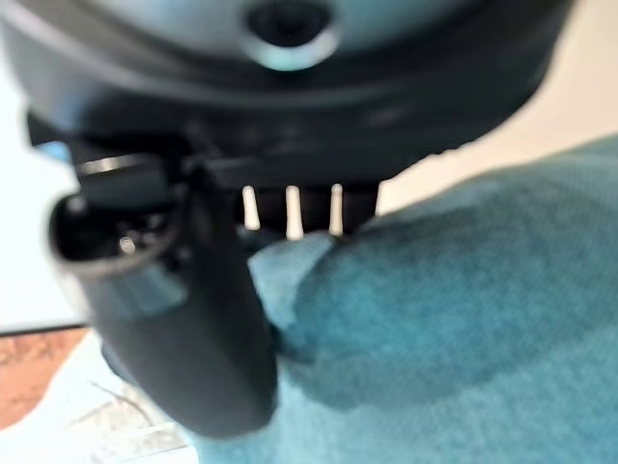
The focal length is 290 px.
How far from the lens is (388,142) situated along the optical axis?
0.06 meters

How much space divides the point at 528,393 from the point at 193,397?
82 millimetres

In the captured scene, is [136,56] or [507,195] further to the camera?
[507,195]

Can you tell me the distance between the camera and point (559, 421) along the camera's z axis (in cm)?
7.0

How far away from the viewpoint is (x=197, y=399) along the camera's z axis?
0.07 m

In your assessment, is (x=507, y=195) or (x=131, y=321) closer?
(x=131, y=321)

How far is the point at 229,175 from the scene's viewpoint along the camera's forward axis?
72 millimetres

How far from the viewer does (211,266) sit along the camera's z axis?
5.8cm

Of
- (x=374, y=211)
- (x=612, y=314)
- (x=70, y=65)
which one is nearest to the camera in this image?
(x=70, y=65)

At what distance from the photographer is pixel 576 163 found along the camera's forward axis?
8.1 cm

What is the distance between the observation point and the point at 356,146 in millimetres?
61

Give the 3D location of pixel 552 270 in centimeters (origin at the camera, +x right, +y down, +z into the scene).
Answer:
(6.2, 0.7, 7.4)

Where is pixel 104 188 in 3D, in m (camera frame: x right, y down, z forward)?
(-0.037, -0.010, 0.053)

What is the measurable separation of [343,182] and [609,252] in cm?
6.9

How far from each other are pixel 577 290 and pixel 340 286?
0.06 meters

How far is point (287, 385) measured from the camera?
0.285ft

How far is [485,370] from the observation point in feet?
0.25

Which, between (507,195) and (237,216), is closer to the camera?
(507,195)

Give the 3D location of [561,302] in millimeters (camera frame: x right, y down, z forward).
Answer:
(63, 15, 73)

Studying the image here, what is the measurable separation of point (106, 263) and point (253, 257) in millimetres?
53

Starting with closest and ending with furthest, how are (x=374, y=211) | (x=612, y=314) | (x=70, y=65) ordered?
(x=70, y=65) → (x=612, y=314) → (x=374, y=211)

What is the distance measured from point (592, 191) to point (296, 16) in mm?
85

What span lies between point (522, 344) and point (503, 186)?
0.04m
